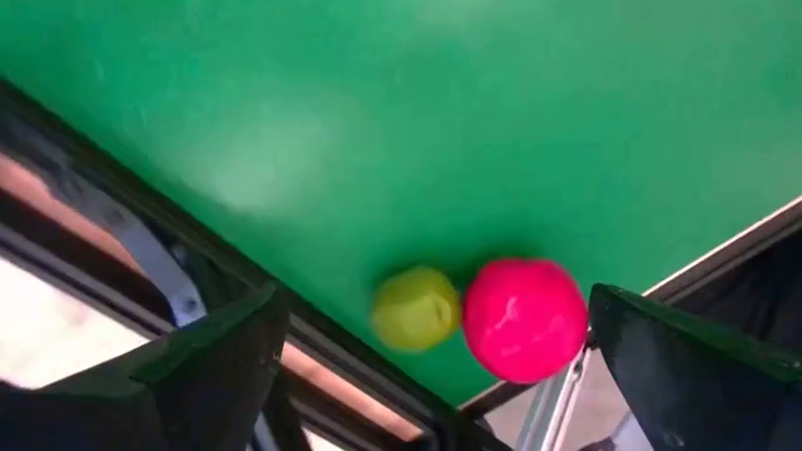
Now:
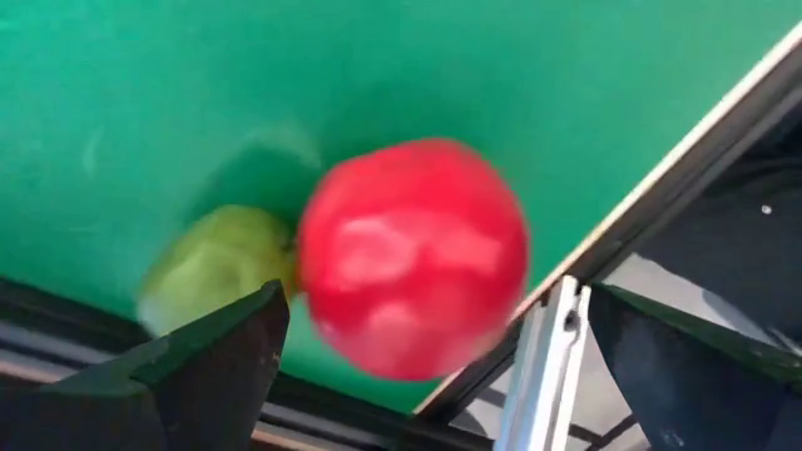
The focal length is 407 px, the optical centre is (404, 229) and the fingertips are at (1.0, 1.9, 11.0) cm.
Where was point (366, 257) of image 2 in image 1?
[504, 318]
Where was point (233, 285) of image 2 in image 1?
[439, 316]
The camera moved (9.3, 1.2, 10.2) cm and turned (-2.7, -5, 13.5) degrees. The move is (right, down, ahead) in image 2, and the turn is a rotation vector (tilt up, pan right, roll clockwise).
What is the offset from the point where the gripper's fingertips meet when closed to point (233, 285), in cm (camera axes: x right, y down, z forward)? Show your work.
In image 1: (439, 316)
Lens distortion: small
Without the rotation = (439, 316) rotated by (2.7, 5, -13.5) degrees = (492, 283)
Shift in x = 492 − 233 = 259 px
Pixels from centre = 492 − 404 = 88 px
Depth = (focal length × move right − pixels from centre × move ahead) ÷ shift = (407 × 9.3 − 88 × 10.2) ÷ 259 = (3785.1 − 897.6) ÷ 259 = 2887.5 ÷ 259 = 11.1 cm
Right of the camera = (x − centre x) × depth ÷ focal length = (233 − 404) × 11.1 ÷ 407 = -4.7 cm
Down from the camera = (y − centre y) × depth ÷ focal length = (285 − 229) × 11.1 ÷ 407 = 1.5 cm
From the fingertips = (right, down, depth) − fingertips = (-4.7, 1.5, 11.1) − (1.0, 1.9, 11.0) = (-5.7, -0.4, 0.1) cm
Between the fingers? no
